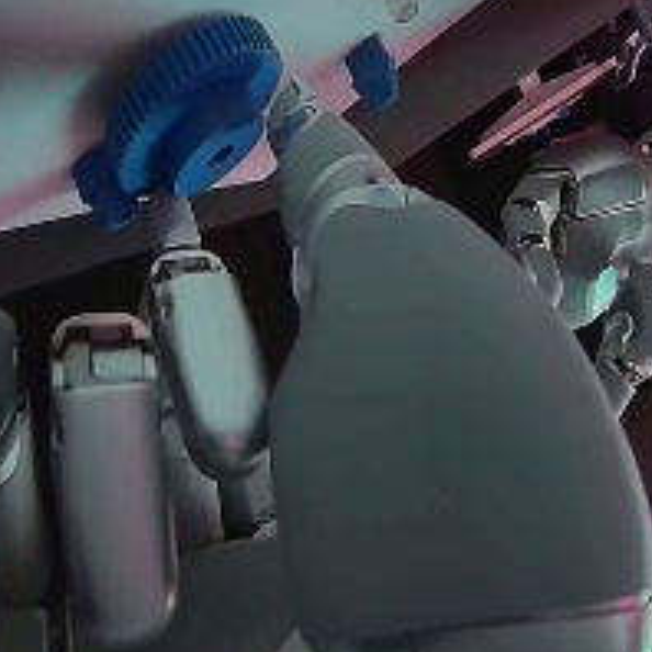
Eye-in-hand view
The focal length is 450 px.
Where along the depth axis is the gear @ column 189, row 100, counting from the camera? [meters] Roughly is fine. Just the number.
0.11
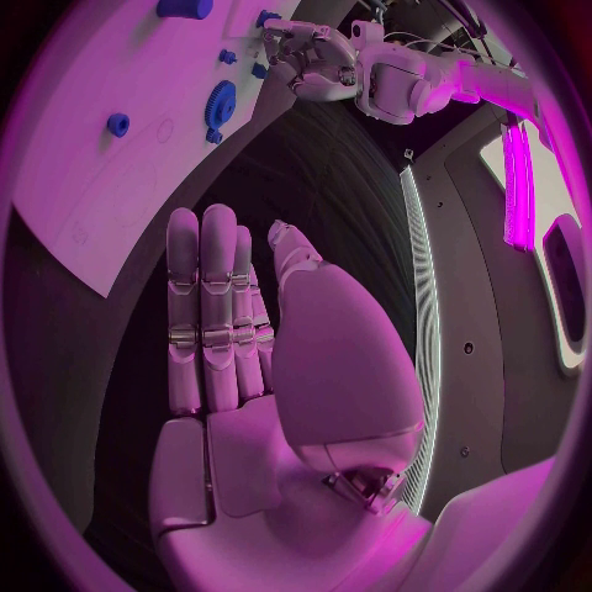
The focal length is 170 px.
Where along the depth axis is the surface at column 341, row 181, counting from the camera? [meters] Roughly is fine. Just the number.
1.02
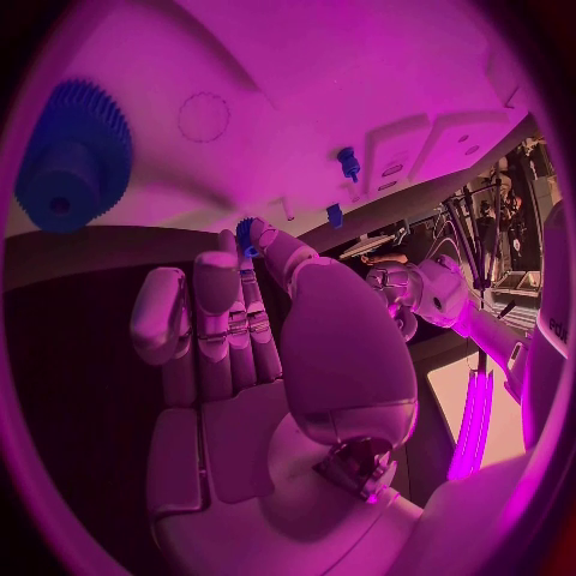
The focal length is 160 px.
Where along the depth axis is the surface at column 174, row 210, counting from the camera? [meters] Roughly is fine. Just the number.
0.10
